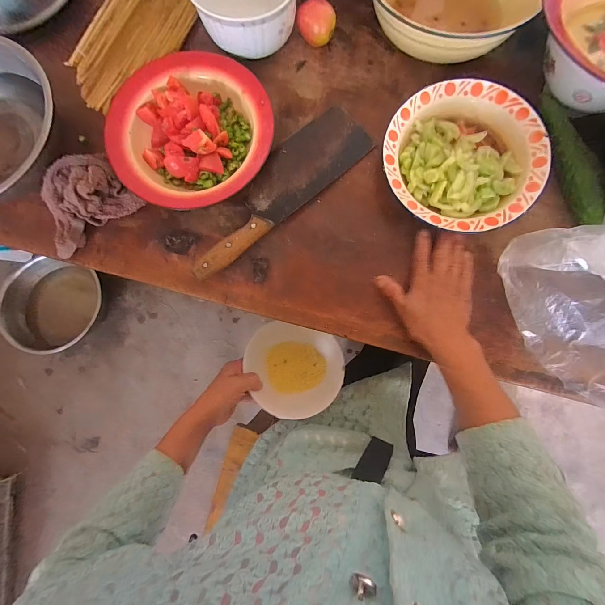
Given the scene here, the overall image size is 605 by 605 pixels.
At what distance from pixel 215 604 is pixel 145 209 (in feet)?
1.404

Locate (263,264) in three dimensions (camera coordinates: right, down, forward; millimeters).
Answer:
(-53, -53, 407)

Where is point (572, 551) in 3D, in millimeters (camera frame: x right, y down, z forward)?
(220, 202, 232)

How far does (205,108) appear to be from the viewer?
0.390 m

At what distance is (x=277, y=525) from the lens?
24.8 cm

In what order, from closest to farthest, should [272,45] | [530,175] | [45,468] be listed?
[530,175]
[272,45]
[45,468]

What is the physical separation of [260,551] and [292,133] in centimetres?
48.0

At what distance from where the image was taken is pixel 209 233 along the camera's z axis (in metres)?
0.416

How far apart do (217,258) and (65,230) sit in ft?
0.679

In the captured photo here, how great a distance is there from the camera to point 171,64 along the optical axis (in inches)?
16.06

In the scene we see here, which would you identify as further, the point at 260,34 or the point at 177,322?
the point at 177,322

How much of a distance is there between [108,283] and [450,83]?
101.9cm

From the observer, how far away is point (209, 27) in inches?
15.45

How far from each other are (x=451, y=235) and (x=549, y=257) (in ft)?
0.373

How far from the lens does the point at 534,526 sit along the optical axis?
0.254 m

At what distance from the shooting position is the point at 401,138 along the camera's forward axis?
0.393 metres

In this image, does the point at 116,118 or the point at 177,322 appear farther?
the point at 177,322

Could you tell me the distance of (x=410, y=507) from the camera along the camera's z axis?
285 millimetres

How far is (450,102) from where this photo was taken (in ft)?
1.290

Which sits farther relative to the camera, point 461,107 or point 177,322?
point 177,322

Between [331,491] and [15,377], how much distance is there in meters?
1.067

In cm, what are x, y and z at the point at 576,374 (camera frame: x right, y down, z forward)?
(34.3, 8.9, 35.3)

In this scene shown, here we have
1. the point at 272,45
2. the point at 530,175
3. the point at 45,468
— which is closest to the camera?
the point at 530,175
